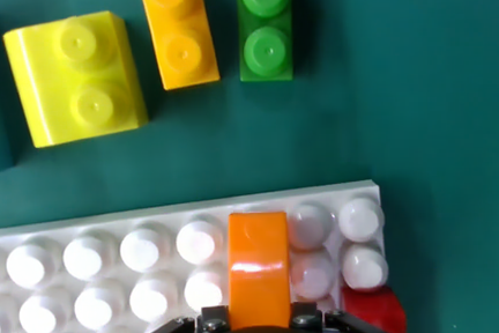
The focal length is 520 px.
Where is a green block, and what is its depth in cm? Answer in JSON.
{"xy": [273, 13], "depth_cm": 28.4}
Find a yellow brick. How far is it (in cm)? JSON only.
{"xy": [185, 60], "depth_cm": 26.5}
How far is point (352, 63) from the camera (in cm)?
32.7
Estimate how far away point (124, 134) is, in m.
0.327
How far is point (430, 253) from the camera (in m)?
0.355
